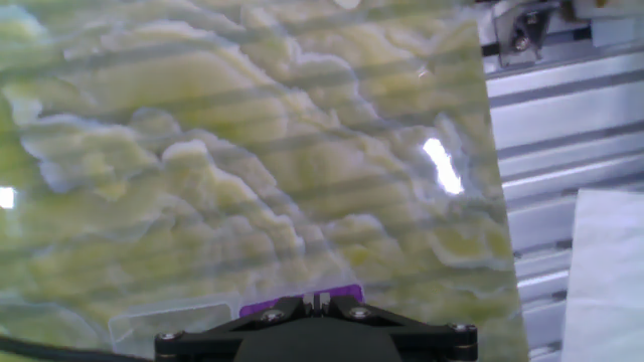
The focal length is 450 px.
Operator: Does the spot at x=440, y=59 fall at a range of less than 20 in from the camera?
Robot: Yes.
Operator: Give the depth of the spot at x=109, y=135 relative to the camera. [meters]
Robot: About 0.317 m.
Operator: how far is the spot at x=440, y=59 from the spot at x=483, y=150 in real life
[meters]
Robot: About 0.075 m.
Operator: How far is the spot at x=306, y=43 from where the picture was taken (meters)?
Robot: About 0.324 m.
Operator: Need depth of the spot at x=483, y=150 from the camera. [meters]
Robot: About 0.342 m.
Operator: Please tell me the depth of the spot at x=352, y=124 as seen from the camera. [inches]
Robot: About 13.1 in.
